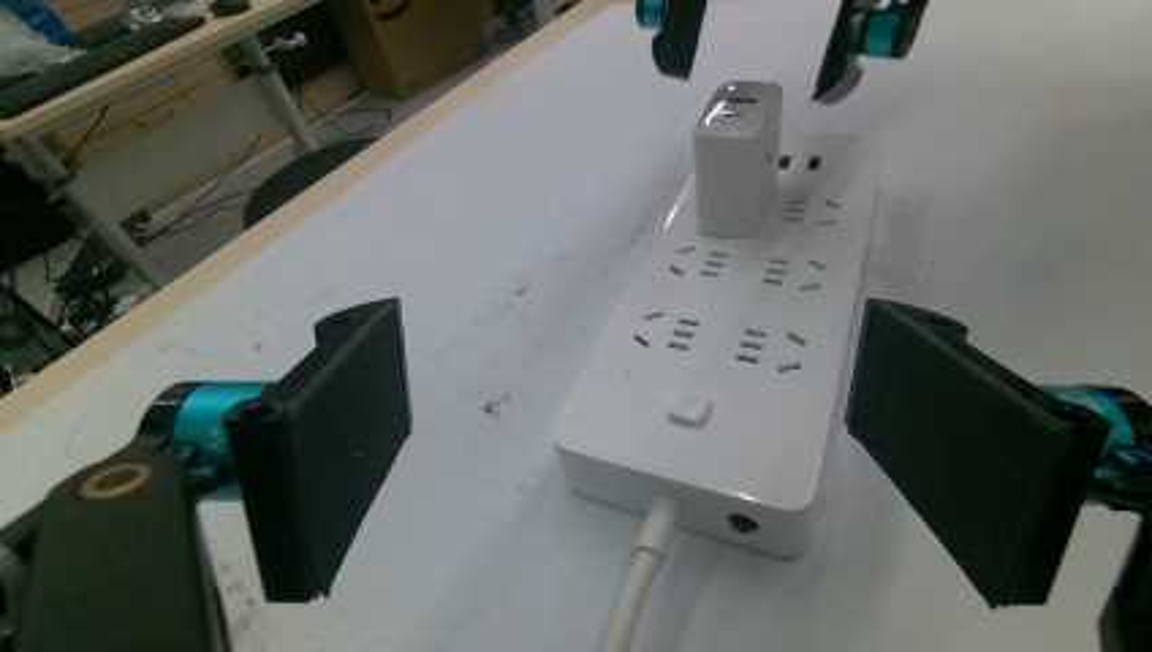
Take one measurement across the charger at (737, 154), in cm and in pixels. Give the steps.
True span ≈ 6.4 cm
Endpoints: (737, 82), (737, 237)
Apparent span = 237 - 82 = 155 px
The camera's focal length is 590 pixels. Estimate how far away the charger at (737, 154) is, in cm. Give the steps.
Distance = focal length · true span / apparent span = 590 · 6.4 / 155 = 24.4 cm
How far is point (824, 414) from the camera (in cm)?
18.6
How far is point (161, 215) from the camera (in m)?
2.110
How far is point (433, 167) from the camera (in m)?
0.439
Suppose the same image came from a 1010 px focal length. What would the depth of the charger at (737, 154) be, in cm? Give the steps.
Distance = focal length · true span / apparent span = 1010 · 6.4 / 155 = 41.7 cm
